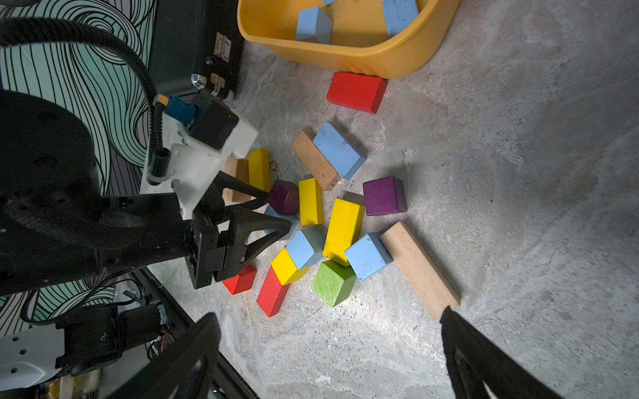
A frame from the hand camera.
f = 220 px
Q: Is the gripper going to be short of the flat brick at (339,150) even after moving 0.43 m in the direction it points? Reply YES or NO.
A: NO
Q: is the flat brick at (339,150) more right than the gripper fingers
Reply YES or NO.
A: YES
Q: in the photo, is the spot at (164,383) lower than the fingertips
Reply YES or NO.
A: YES
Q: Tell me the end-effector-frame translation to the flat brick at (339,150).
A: right by 0.013 m, up by 0.022 m, forward by 0.173 m
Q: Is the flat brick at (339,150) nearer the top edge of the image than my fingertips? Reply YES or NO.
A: YES
